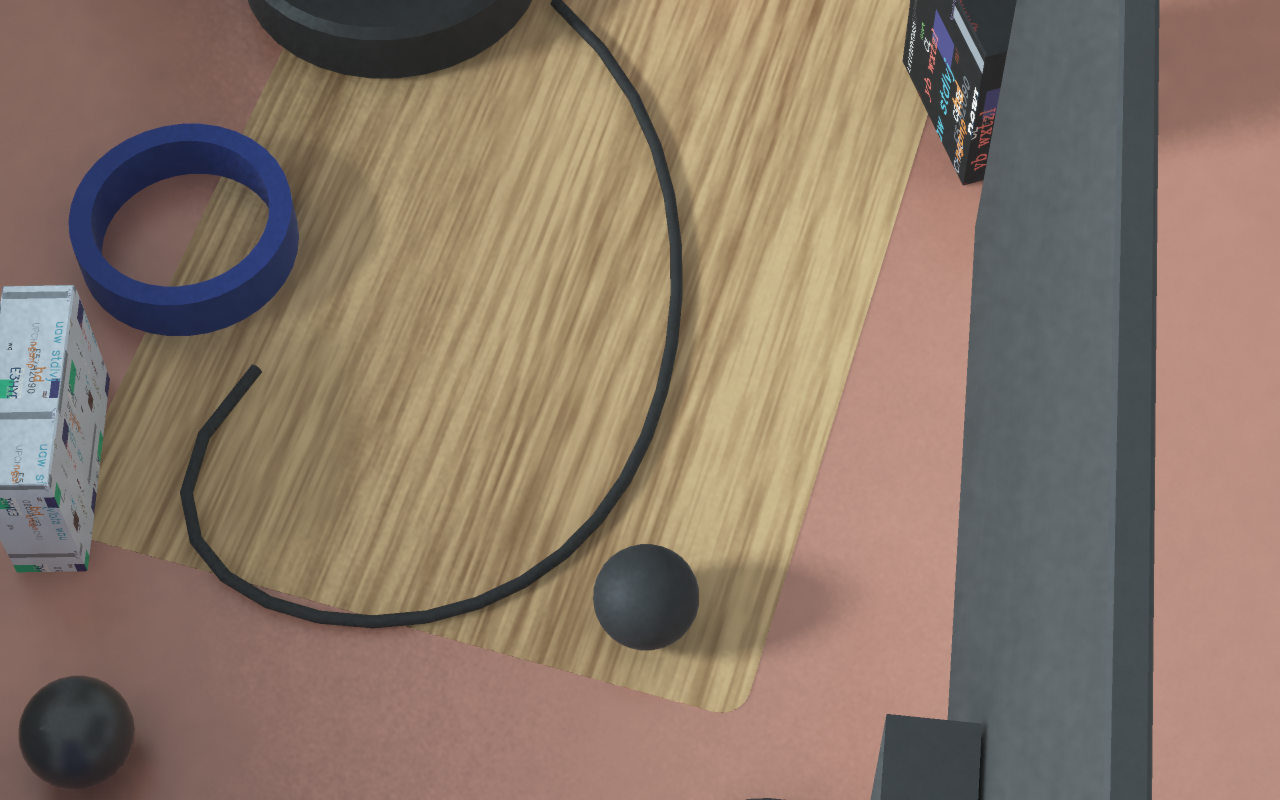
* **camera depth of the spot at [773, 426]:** 101.1 centimetres
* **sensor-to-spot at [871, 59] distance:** 111.0 centimetres
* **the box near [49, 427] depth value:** 93.1 centimetres
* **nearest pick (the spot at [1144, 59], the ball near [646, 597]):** The spot at [1144, 59]
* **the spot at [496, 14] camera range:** 109.8 centimetres
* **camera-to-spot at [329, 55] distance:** 109.5 centimetres
